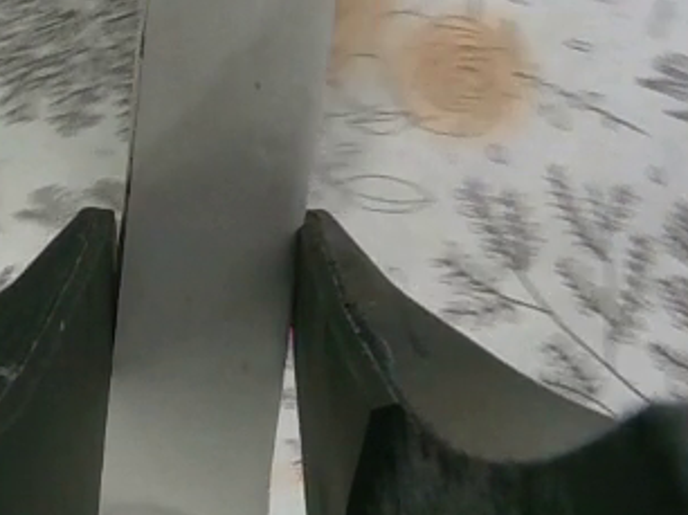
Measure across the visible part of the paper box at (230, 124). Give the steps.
Physical span: about 2.5 cm
Edge pixels: (132, 116), (316, 132)
Apparent span = sqrt((316 - 132)^2 + (132 - 116)^2) = 185 px
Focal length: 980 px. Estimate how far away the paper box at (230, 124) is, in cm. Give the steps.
Distance = focal length * physical span / apparent span = 980 * 2.5 / 185 = 13.2 cm
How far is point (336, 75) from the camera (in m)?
0.216
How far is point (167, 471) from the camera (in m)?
0.144
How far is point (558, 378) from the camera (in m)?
0.230
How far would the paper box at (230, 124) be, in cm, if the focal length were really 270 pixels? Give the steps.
Distance = focal length * physical span / apparent span = 270 * 2.5 / 185 = 3.6 cm
